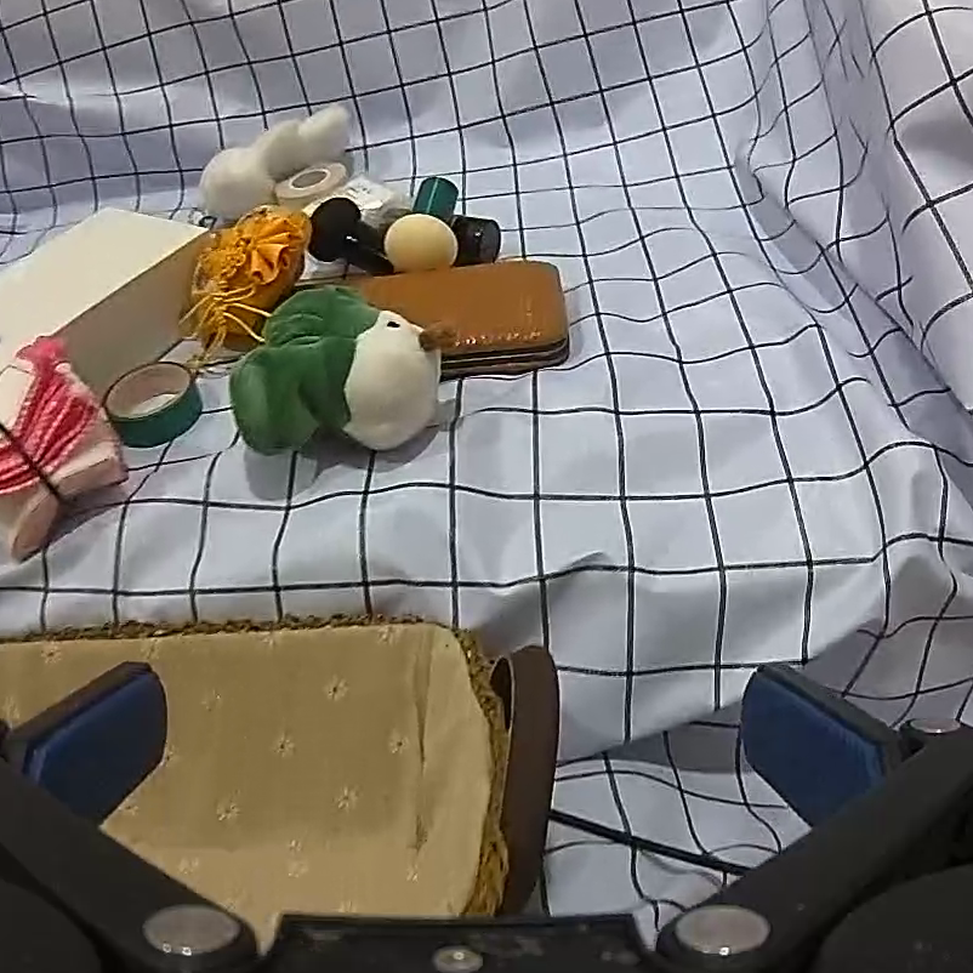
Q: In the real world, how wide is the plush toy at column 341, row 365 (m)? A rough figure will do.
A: 0.08 m
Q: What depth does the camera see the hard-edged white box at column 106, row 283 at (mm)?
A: 438 mm
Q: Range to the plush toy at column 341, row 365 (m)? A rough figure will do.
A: 0.34 m
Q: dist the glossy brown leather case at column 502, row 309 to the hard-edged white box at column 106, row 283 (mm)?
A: 204 mm
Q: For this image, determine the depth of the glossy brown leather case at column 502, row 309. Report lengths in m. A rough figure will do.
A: 0.43 m
